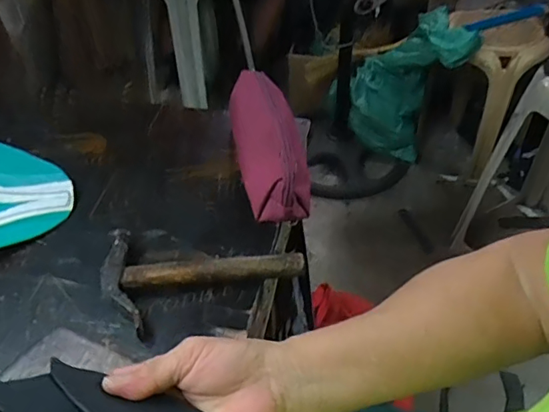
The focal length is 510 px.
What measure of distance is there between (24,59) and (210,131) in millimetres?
1825

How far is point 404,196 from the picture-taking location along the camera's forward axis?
5.263 ft

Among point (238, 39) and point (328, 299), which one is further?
point (238, 39)

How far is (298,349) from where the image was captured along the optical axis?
1.147 feet

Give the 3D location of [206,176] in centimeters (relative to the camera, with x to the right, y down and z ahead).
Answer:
(-8.0, -3.5, 59.7)

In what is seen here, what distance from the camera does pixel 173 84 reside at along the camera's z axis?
216.5 cm

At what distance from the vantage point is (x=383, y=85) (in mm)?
1555

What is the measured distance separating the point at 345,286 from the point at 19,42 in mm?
1693

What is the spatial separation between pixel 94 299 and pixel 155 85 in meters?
1.886

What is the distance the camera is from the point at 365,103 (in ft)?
5.328

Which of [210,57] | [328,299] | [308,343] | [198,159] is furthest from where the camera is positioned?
[210,57]

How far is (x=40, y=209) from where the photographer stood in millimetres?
557

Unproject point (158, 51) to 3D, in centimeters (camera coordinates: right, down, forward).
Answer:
(-47.0, -62.3, 205.5)

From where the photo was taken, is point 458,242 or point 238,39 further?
point 238,39

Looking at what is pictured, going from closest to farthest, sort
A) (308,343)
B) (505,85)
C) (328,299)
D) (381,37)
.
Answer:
(308,343), (328,299), (505,85), (381,37)

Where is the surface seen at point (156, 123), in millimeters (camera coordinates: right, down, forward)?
(-155, -110, 672)

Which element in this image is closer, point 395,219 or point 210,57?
point 395,219

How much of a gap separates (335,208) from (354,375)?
1.260m

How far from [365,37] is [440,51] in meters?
0.550

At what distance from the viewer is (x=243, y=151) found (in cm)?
58.1

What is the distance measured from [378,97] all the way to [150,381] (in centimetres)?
140.6

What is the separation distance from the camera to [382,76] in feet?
5.061

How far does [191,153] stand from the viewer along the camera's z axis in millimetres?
623
